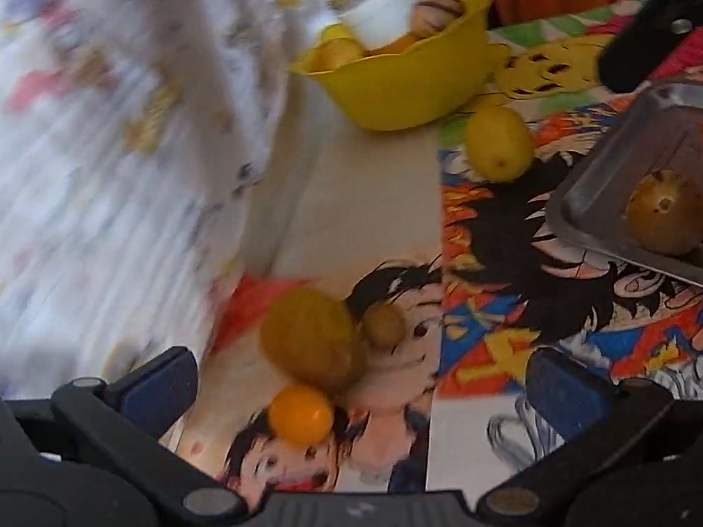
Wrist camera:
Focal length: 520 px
If the gripper were directly over the yellow-green fruit @ (498, 138) but should be over the round brown fruit @ (668, 206), which way should it shift to correct the error, right or left?
=> right
To crop this photo so the yellow-green fruit @ (498, 138) stays in but the round brown fruit @ (668, 206) is cut off, which side should I trim from, right or left?
=> right
If the camera were focused on the yellow-green fruit @ (498, 138), would switching to the round brown fruit @ (668, 206) mean focusing farther away?
=> no
Applying a synthetic depth-of-field filter focused right near the lens, which would lose more detail, the round brown fruit @ (668, 206) or the yellow-green fruit @ (498, 138)?
=> the yellow-green fruit
